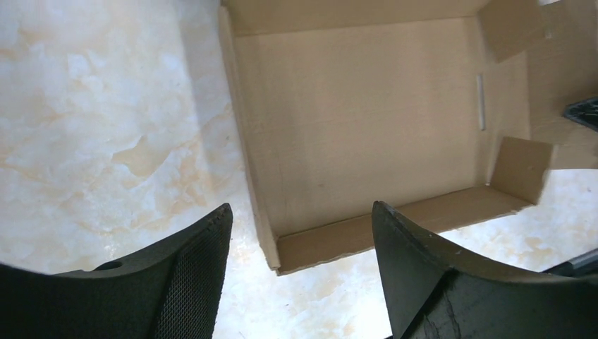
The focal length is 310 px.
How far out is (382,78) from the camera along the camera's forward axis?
291mm

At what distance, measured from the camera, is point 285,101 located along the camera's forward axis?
26.8cm

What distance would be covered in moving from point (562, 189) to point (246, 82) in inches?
15.77

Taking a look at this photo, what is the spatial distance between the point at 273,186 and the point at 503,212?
21.4cm

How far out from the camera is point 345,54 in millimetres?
278

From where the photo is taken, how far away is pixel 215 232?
11.7 centimetres

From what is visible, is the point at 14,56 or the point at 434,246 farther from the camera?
the point at 14,56

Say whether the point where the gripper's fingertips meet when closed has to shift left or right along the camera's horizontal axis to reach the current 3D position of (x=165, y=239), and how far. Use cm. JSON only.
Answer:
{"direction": "left", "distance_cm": 4.4}

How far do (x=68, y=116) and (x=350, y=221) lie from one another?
0.246m

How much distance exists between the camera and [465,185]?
332 millimetres

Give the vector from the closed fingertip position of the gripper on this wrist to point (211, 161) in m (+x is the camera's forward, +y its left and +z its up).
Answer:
(0.108, 0.078, 0.026)

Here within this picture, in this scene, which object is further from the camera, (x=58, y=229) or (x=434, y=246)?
(x=58, y=229)

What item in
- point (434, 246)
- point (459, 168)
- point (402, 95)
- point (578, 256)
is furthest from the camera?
point (578, 256)

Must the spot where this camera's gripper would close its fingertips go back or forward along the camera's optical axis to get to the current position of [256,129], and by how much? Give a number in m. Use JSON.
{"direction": "forward", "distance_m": 0.115}

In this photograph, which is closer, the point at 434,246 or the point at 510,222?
the point at 434,246

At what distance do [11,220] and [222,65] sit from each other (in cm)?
19.5

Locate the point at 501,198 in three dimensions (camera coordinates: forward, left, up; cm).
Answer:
(30.8, -20.1, -3.0)

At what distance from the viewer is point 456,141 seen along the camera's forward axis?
1.058ft

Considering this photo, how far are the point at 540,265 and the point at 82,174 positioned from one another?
0.504 meters

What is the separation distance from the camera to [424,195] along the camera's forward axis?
1.046ft

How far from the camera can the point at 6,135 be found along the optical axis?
0.216 metres

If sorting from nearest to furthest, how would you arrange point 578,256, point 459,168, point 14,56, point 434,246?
point 434,246
point 14,56
point 459,168
point 578,256

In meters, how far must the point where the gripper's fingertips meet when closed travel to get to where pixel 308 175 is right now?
0.133

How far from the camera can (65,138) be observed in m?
0.226

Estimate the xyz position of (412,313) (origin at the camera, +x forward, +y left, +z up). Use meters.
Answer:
(0.093, -0.034, -0.044)

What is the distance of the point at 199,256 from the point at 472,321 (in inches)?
3.09

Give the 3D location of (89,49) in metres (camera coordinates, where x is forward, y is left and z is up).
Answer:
(0.224, 0.160, 0.089)
